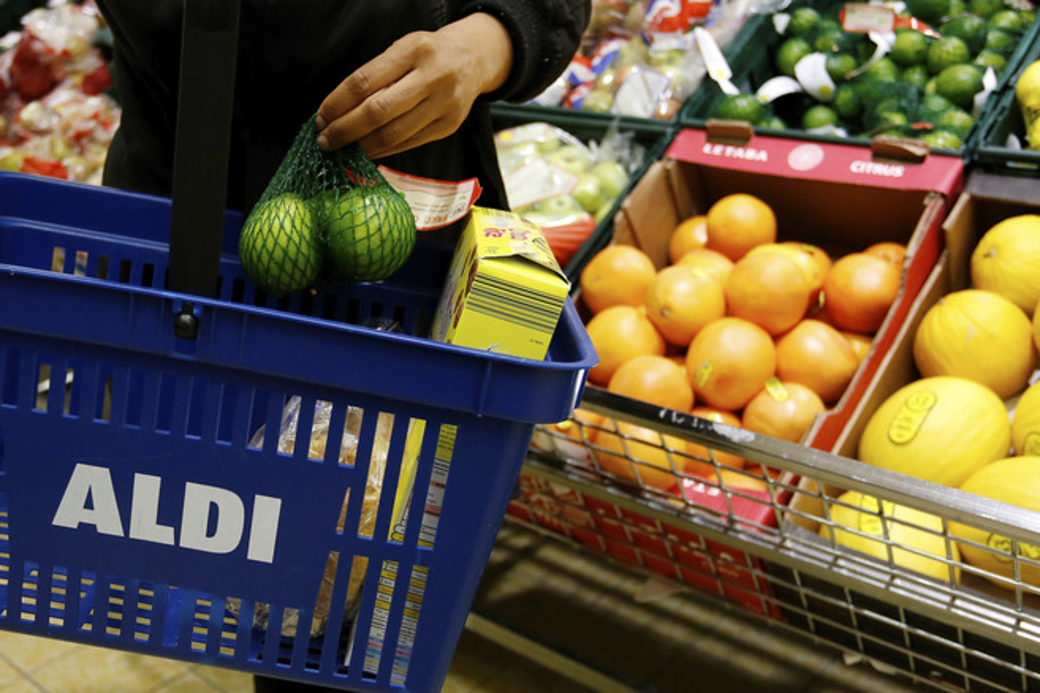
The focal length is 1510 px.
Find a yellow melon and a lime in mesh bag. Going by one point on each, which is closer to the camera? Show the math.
Yellow melon: pixel (937, 431), depth ~ 130.0 cm
Lime in mesh bag: pixel (325, 220), depth ~ 88.3 cm
Compare the depths: 88.3 < 130.0
Closer to the camera: lime in mesh bag
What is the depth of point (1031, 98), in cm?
160.2
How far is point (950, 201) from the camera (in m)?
1.52
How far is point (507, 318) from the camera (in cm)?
81.9
